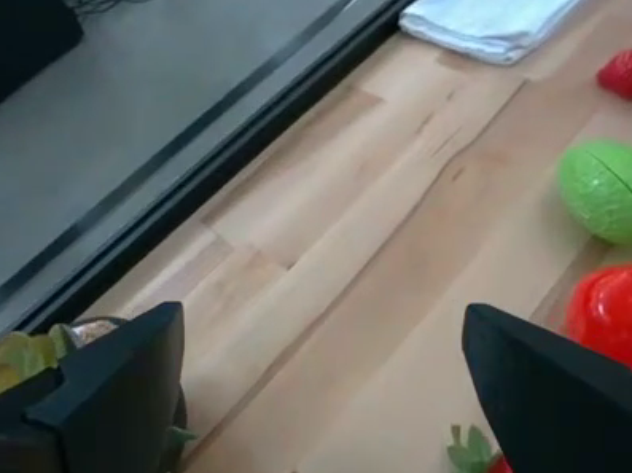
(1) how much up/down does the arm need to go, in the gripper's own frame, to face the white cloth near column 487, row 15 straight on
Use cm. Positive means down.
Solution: -8.1
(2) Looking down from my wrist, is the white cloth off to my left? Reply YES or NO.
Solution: NO
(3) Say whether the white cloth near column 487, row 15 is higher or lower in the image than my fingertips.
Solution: higher
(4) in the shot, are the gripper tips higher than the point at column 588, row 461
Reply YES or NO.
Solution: YES
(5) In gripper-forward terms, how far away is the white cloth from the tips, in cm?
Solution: 36.4
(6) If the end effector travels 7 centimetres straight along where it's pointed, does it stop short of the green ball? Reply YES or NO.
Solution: YES
